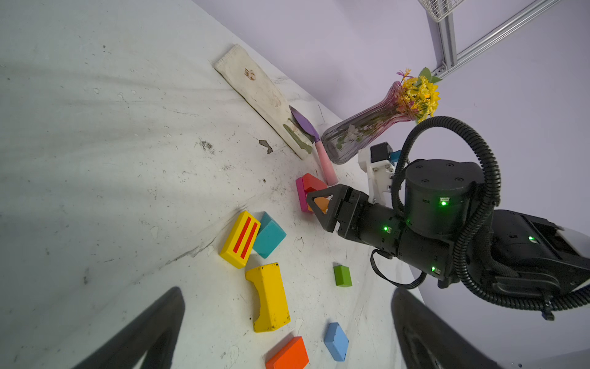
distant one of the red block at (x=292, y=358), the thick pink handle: The thick pink handle
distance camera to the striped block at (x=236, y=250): 0.228 m
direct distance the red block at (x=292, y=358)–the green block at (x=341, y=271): 0.167 m
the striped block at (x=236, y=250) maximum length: 0.058 m
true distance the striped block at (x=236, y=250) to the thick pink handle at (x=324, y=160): 0.316 m
